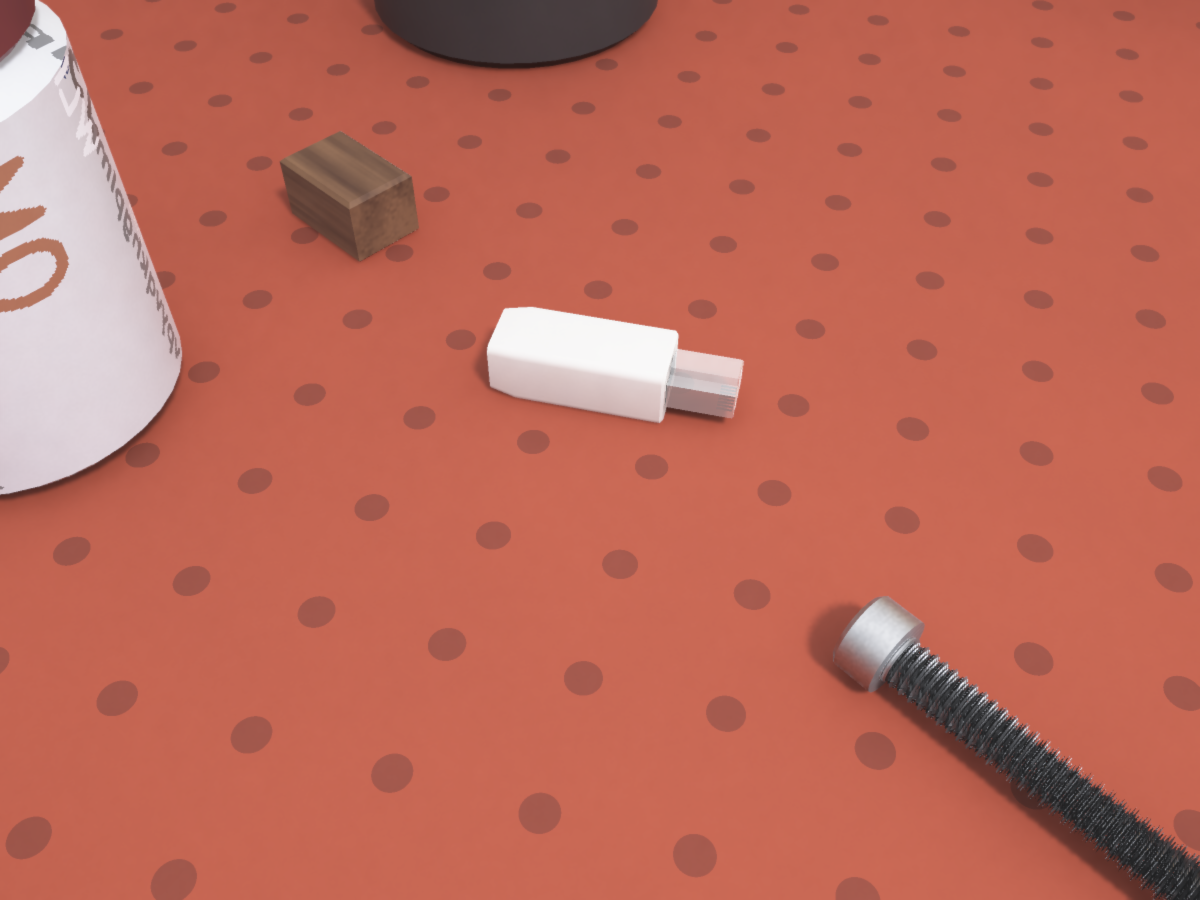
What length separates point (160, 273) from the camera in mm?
274

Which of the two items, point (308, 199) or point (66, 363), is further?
point (308, 199)

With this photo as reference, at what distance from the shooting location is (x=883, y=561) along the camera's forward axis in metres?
0.217

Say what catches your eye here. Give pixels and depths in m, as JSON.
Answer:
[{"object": "bolt", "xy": [985, 728], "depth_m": 0.182}, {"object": "plug", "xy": [607, 366], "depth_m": 0.232}]

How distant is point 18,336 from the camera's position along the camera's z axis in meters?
0.197

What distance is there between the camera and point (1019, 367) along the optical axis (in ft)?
0.832

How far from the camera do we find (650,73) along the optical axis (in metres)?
0.339

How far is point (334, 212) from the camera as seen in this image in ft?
0.887

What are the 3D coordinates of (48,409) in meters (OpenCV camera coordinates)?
(-0.105, -0.008, 0.209)

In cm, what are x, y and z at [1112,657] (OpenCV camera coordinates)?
(9.4, 3.8, 20.3)

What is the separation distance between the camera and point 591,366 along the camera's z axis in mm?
232

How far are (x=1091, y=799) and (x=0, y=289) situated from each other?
199 millimetres

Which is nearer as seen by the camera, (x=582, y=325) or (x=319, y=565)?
(x=319, y=565)

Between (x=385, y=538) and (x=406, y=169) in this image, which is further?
(x=406, y=169)

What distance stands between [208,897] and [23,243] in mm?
113

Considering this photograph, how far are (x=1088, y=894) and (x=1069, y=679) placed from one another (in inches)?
1.55

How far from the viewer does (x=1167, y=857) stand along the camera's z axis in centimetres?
16.7

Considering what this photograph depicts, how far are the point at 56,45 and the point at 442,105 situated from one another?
148 mm
